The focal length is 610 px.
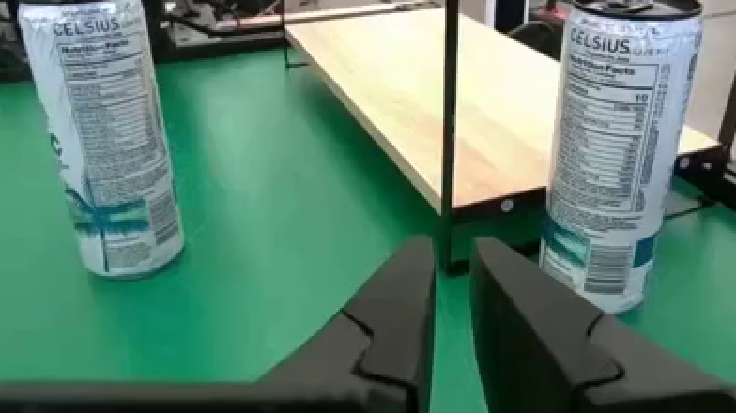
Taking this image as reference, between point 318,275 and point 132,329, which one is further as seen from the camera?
point 318,275

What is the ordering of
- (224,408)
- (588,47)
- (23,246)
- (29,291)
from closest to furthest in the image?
1. (224,408)
2. (588,47)
3. (29,291)
4. (23,246)

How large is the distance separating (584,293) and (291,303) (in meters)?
0.154

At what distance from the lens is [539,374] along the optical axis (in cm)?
7.2

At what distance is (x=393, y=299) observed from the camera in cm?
8.0

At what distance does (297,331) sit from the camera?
0.319 m

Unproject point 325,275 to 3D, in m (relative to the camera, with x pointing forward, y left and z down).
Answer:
(0.358, 0.024, 0.039)

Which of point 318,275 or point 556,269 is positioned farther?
point 318,275

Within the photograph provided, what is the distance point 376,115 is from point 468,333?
7.15 inches

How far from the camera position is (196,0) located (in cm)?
72.7

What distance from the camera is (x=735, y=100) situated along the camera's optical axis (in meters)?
0.366

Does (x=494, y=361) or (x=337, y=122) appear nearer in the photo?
(x=494, y=361)

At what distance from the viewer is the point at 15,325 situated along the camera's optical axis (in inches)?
12.98

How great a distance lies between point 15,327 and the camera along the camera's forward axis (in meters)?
0.328

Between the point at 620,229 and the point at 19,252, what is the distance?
0.349 meters

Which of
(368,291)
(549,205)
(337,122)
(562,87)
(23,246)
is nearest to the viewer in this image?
(368,291)

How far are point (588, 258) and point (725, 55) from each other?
11.518ft

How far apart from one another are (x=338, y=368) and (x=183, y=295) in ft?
0.989

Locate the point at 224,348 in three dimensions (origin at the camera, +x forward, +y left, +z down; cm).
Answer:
(31.1, 7.1, 7.0)

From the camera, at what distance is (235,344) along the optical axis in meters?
0.313

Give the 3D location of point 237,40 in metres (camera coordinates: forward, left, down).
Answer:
(0.712, 0.153, -0.196)

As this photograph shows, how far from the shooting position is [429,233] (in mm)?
390

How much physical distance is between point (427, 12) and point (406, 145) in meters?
0.343
